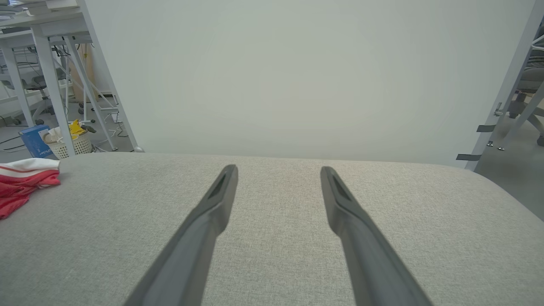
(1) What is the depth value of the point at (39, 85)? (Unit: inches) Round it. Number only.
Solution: 76
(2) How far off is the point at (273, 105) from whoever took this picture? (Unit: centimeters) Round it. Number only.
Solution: 65
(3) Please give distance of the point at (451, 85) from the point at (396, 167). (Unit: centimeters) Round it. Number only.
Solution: 30
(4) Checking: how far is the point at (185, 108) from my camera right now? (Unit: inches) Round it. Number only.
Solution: 28
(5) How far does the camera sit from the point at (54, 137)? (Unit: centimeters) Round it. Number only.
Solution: 134
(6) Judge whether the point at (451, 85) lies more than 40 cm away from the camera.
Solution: yes
